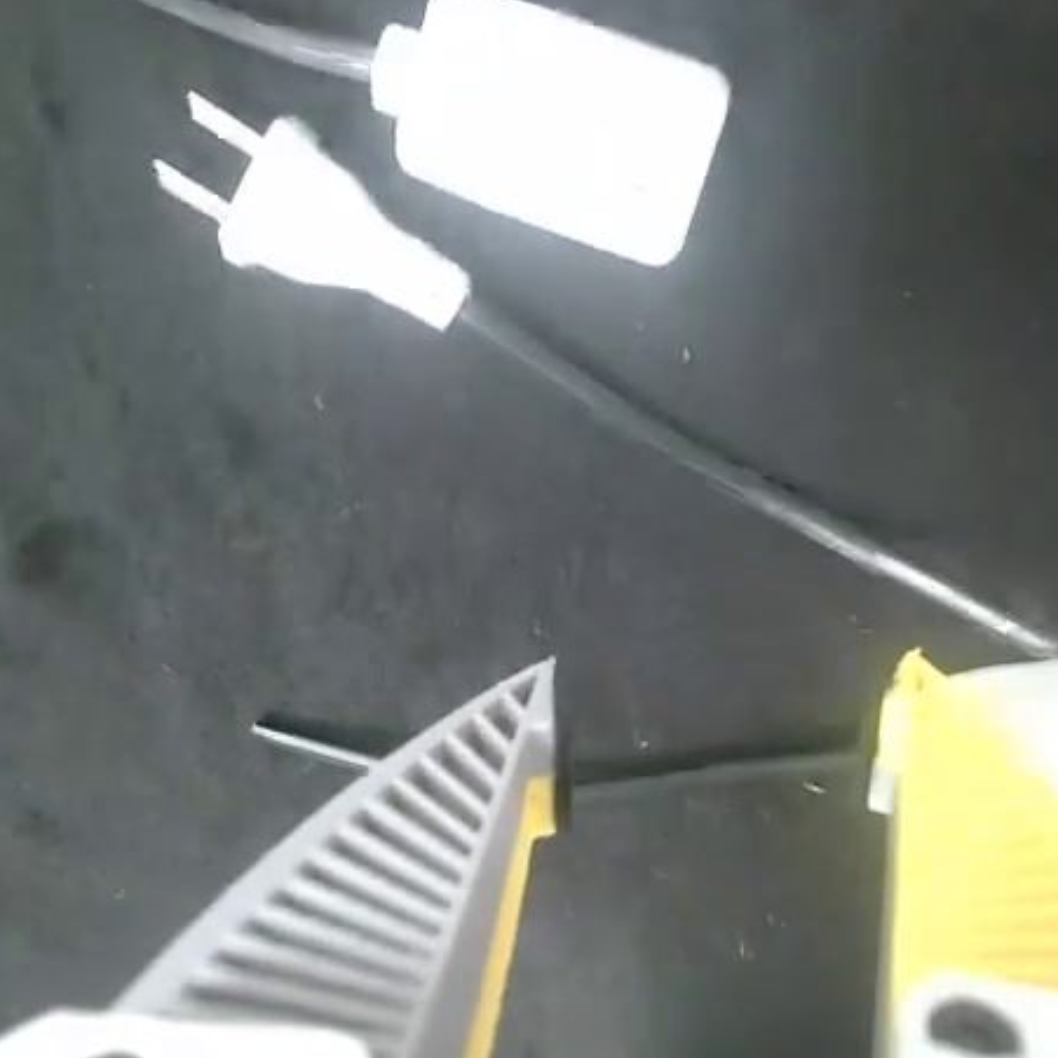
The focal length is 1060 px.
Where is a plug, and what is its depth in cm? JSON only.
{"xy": [301, 221], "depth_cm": 17.6}
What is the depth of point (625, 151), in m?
0.166
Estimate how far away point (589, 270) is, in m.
0.191
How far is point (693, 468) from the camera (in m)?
0.203
